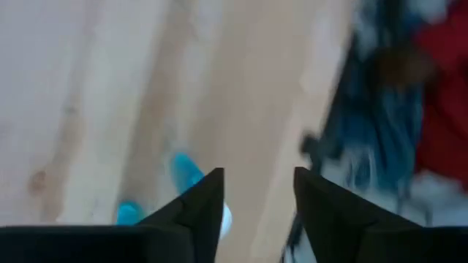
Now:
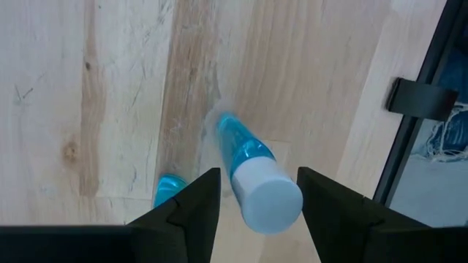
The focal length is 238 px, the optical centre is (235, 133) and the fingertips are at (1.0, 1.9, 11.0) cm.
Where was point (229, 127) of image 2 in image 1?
[183, 165]
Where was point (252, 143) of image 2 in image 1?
[199, 178]
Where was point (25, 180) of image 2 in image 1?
out of view
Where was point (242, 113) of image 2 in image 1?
[193, 154]
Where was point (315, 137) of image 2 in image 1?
[249, 173]
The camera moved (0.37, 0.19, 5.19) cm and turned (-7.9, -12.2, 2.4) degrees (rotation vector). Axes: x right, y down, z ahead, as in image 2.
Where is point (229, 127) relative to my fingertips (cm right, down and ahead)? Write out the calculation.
Match in image 1: (183, 165)
Lens distortion: small
Corrected for the turn = (183, 165) rotated by (7.9, 12.2, -2.4) degrees = (235, 133)
Shift in x = 235 - 229 = 6 px, too small to triangulate
Estimated depth ≈ 15.3 cm
Right of the camera = (x - centre x) * depth / focal length = (229 - 235) * 15.3 / 238 = -0.4 cm
Down from the camera = (y - centre y) * depth / focal length = (127 - 133) * 15.3 / 238 = -0.4 cm
Offset = (right, down, depth) - fingertips = (-0.4, -0.4, 15.3) - (1.0, 1.9, 11.0) = (-1.4, -2.3, 4.3) cm
Would the fingertips close on that exact spot? no
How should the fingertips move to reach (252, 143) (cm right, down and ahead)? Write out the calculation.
Match in image 1: (199, 178)
Lens distortion: small
Corrected for the turn = (199, 178) rotated by (7.9, 12.2, -2.4) degrees = (251, 145)
Shift in y = 145 - 143 = 2 px, too small to triangulate
Estimated depth ≈ 11.2 cm
Right of the camera = (x - centre x) * depth / focal length = (252 - 235) * 11.2 / 238 = 0.8 cm
Down from the camera = (y - centre y) * depth / focal length = (143 - 133) * 11.2 / 238 = 0.5 cm
Offset = (right, down, depth) - fingertips = (0.8, 0.5, 11.2) - (1.0, 1.9, 11.0) = (-0.2, -1.4, 0.2) cm
Would the fingertips close on that exact spot? maybe
